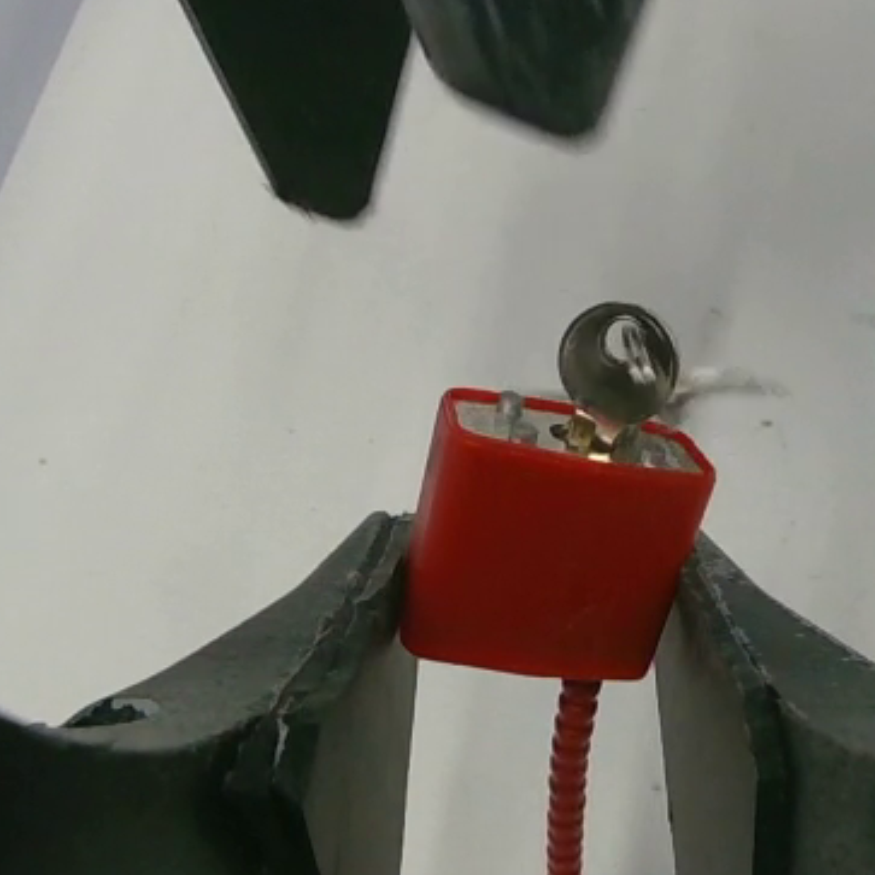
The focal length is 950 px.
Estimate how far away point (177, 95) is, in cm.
50.2
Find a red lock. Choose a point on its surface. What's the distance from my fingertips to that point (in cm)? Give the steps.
Where the fingertips would meet: at (541, 538), depth ~ 14.9 cm
Red lock: at (548, 548), depth ~ 11.1 cm
Forward = object depth - fingertip depth = 11.1 - 14.9 = -3.8 cm
Right of the fingertips ~ 0.1 cm
Down from the fingertips ~ -0.3 cm
Distance = sqrt(forward**2 + right**2 + down**2) = sqrt((-3.8)**2 + 0.1**2 + (-0.3)**2) = 3.8 cm
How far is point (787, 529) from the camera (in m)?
0.263
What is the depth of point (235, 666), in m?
0.086
